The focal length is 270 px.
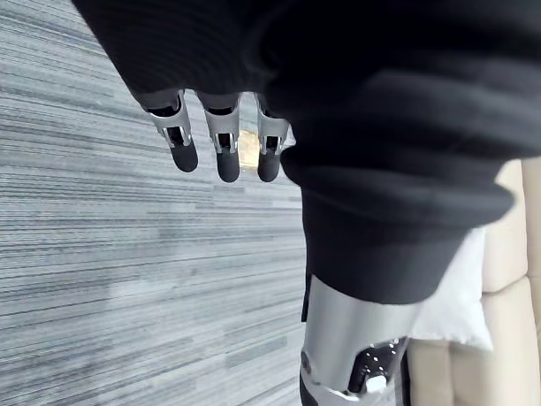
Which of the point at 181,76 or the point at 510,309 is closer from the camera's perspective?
the point at 181,76

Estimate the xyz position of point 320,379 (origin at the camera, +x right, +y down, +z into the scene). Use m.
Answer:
(0.014, 0.051, 0.074)

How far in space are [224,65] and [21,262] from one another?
1.761ft

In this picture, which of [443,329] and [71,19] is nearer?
[71,19]

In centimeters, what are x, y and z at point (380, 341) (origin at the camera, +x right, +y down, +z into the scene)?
(2.8, 3.5, 6.5)

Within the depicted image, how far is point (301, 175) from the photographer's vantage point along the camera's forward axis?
0.064 m

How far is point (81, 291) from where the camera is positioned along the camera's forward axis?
470 millimetres

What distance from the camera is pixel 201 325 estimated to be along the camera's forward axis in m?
0.591

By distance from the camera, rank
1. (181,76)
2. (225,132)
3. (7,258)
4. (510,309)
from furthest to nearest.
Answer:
(510,309) → (7,258) → (225,132) → (181,76)

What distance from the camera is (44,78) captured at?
1.548 feet

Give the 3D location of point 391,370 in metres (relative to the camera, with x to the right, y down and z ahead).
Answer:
(0.034, 0.047, 0.073)

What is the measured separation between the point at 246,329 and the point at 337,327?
0.662 meters

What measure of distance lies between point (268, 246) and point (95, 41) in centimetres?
56.7

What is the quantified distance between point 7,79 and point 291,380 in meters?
0.887

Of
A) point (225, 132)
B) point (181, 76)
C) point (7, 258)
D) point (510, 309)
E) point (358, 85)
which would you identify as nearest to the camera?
point (358, 85)

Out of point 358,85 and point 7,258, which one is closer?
point 358,85

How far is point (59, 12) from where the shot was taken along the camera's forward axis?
495 mm

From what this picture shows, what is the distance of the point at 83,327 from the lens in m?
0.466

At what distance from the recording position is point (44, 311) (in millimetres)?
439

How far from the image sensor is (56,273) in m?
0.453

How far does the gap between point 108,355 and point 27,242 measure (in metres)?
0.235

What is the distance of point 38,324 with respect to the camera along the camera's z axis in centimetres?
43.2

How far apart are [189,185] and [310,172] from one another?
0.582 metres
